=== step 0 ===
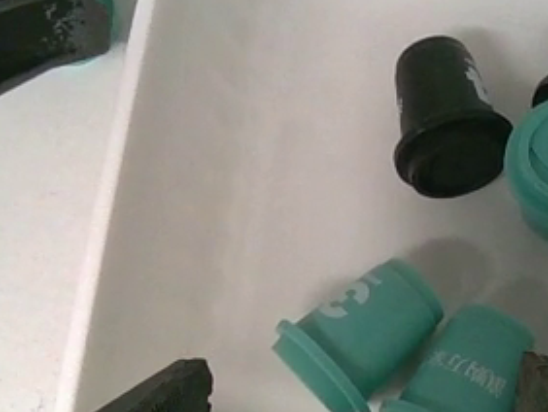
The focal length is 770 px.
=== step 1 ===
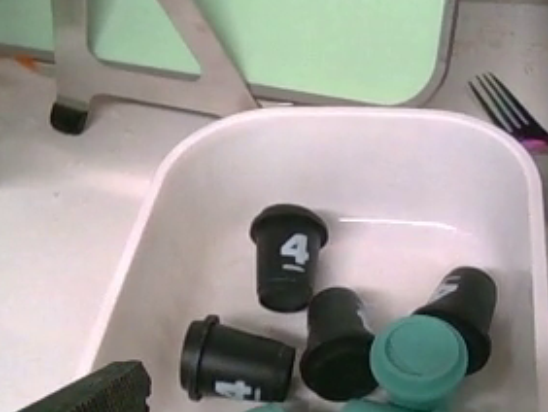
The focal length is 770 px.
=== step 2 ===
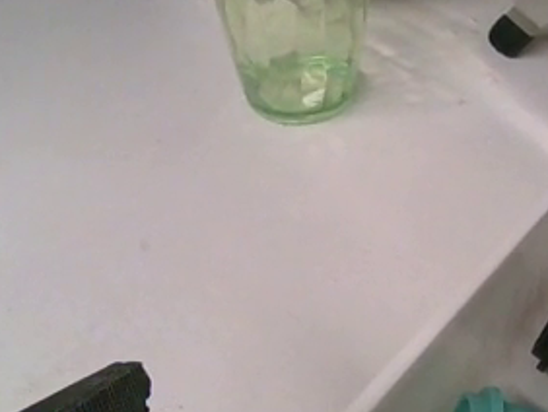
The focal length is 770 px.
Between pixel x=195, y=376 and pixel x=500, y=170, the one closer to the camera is pixel x=195, y=376.
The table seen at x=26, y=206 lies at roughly 348 mm from the camera.
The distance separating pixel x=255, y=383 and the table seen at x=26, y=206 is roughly 141 mm.
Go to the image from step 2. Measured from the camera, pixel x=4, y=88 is 413 mm away.
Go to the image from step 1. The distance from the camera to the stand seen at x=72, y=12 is 410 mm.
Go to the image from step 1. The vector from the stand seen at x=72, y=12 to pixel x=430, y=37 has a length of 183 mm.
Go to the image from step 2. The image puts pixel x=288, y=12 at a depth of 329 mm.
